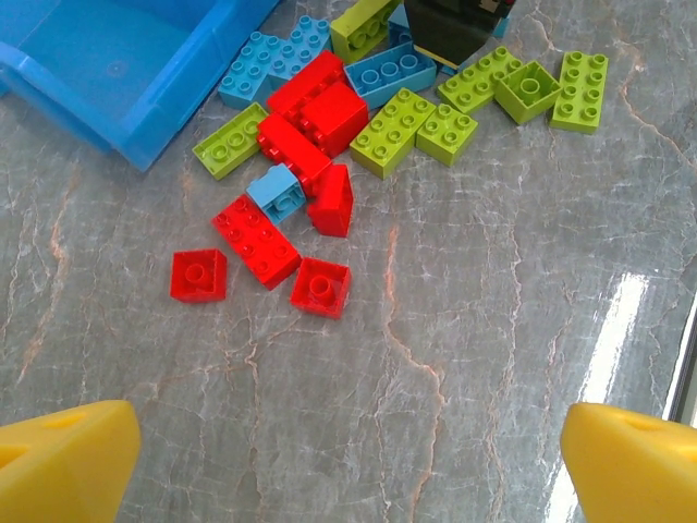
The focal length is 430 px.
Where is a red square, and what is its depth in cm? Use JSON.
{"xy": [199, 271], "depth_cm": 29.4}
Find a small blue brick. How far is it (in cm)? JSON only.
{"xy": [277, 193], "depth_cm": 28.9}
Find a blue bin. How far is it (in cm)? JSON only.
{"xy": [120, 70], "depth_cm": 38.1}
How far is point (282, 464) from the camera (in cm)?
26.2
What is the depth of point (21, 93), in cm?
29.2
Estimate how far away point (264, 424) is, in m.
0.271
